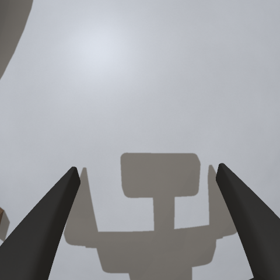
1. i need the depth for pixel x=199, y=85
I'd say 11.9 cm.
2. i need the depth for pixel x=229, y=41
I'd say 11.4 cm.
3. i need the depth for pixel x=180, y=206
I'd say 13.4 cm.
